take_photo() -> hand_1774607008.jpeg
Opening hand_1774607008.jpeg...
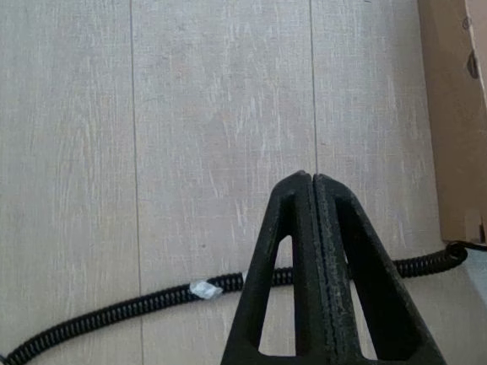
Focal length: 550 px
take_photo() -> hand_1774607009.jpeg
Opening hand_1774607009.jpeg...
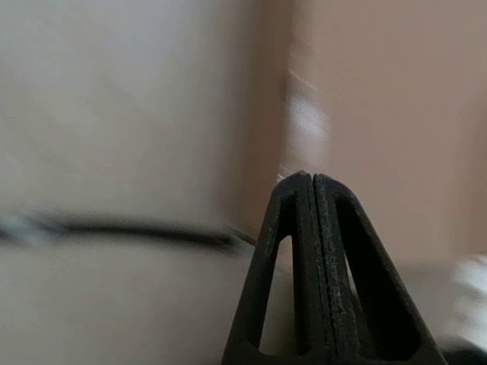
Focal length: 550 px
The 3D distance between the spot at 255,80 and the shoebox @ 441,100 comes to 8 inches.
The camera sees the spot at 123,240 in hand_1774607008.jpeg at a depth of 24 inches.
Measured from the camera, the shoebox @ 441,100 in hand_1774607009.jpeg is 21 inches away.
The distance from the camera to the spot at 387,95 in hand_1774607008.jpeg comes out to 24 inches.
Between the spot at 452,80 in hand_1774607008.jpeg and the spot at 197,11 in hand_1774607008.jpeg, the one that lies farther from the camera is the spot at 197,11 in hand_1774607008.jpeg.
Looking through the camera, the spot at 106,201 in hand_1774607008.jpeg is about 24 inches away.
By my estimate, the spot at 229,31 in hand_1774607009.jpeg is 23 inches from the camera.
